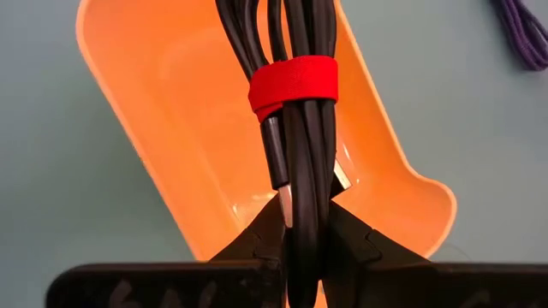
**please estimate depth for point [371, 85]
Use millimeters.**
185 millimeters

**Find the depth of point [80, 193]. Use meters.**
0.196 meters

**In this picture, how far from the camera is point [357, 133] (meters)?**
0.223 meters

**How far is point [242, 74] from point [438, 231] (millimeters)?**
174 millimeters

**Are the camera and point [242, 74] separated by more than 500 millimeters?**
nope

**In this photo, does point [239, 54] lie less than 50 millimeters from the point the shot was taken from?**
nope

